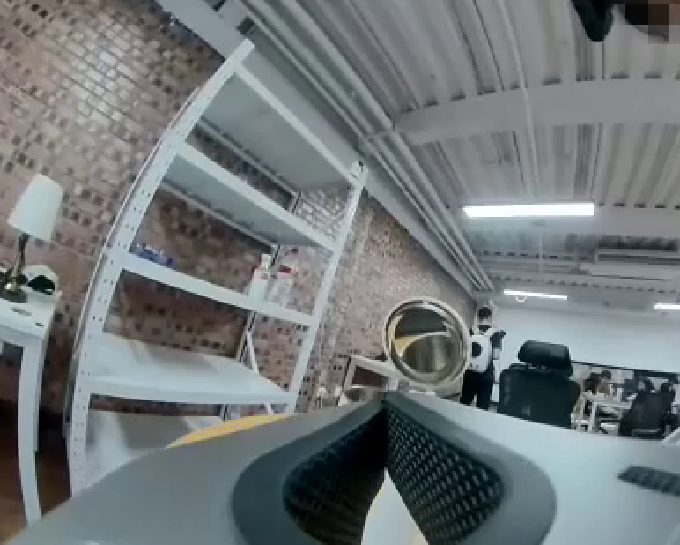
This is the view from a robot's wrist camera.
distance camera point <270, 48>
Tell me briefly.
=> About 5.1 feet from the camera.
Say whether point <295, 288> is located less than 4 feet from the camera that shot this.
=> no
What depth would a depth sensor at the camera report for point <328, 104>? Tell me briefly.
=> I'd estimate 6.7 feet.
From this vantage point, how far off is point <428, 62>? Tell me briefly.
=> The depth is 5.1 feet.
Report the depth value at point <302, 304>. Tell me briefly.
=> Approximately 6.8 feet.
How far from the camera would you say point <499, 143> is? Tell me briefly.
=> Point <499, 143> sits about 6.5 feet away.
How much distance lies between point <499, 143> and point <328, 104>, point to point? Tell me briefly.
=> My estimate is 5.1 feet.
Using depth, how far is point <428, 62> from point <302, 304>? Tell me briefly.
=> My estimate is 6.7 feet.
